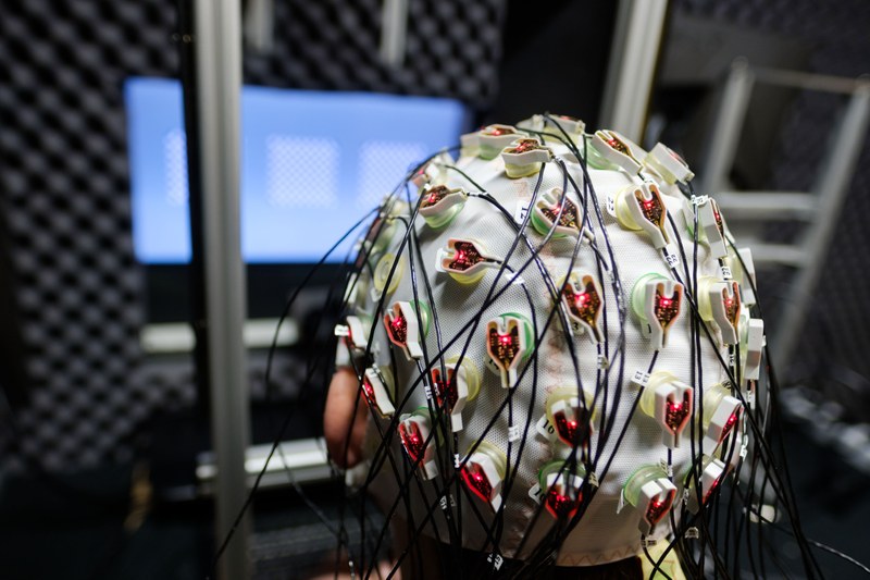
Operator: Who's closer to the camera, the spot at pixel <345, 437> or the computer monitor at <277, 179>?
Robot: the spot at pixel <345, 437>
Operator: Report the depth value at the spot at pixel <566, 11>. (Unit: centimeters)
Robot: 70.7cm
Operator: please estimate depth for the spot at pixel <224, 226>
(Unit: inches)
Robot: 22.2in
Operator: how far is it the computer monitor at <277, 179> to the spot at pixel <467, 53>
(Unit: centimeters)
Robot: 40.1cm
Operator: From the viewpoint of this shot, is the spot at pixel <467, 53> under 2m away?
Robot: yes
